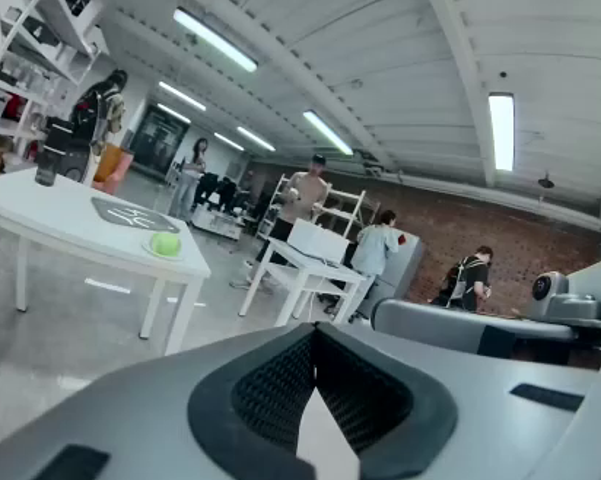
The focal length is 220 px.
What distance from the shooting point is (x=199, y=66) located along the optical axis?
3122mm

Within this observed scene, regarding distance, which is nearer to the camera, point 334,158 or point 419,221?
point 419,221

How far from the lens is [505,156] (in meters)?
1.671

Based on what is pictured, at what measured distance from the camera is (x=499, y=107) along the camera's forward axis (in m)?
1.179

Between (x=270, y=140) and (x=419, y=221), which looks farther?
(x=270, y=140)

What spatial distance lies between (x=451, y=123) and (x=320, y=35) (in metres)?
1.939

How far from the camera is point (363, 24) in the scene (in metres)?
1.399

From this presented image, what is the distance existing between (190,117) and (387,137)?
16.876ft

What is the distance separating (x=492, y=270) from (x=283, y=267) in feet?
10.032

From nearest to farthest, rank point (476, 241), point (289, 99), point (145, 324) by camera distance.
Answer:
point (145, 324) < point (476, 241) < point (289, 99)

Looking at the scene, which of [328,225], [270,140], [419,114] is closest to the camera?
[419,114]

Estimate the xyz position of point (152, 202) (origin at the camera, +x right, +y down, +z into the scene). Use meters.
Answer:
(-3.071, -0.706, 4.088)

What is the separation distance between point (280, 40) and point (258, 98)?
6.496ft

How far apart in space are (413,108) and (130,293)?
3569 mm

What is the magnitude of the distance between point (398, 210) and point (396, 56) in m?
2.795

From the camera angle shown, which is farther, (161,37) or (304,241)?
(161,37)

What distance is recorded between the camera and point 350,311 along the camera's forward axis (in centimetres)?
267.1

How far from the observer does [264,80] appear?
3.101m

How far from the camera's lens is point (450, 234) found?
126.11 inches

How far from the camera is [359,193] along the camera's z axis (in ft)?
15.255

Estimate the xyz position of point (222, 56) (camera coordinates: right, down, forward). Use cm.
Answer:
(-132.6, -291.1, 274.5)

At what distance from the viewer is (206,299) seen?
2.015 metres

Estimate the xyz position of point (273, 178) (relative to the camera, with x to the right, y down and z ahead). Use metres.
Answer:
(-0.802, -1.773, 6.228)
